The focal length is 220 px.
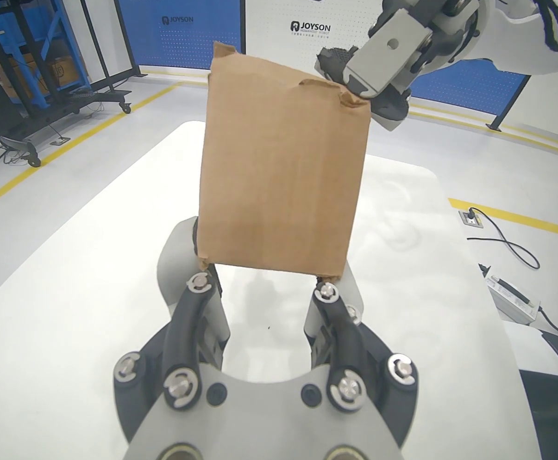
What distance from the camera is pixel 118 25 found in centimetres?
235.8

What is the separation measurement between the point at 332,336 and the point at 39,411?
260mm

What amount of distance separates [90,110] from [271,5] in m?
2.029

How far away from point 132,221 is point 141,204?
3.8 centimetres

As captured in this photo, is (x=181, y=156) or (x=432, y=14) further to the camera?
(x=181, y=156)

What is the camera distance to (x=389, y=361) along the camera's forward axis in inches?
2.72

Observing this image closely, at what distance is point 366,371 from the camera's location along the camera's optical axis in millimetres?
64

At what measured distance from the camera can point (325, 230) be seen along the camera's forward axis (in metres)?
0.097

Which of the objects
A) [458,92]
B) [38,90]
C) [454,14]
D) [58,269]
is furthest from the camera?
[458,92]

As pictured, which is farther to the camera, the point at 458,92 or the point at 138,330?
the point at 458,92

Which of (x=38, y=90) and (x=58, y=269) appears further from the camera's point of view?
(x=38, y=90)

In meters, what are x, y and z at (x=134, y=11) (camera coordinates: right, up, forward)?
(-1.615, 2.487, 2.278)

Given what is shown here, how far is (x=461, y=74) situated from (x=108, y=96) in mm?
3467

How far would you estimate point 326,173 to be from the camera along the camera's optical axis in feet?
0.316

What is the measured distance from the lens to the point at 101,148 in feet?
5.005

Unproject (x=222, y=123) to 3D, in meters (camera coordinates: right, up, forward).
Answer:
(-0.023, 0.044, 0.090)

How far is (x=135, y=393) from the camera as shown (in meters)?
0.057

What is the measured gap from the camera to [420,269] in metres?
0.313

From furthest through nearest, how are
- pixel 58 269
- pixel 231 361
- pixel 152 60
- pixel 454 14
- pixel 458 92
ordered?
pixel 152 60 > pixel 458 92 > pixel 58 269 > pixel 231 361 > pixel 454 14

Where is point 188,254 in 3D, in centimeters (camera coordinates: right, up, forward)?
(-4.0, -1.1, 9.6)

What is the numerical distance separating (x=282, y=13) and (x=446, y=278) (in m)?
2.869

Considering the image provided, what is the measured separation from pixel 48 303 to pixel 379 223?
0.450m

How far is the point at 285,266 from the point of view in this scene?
9.7 centimetres
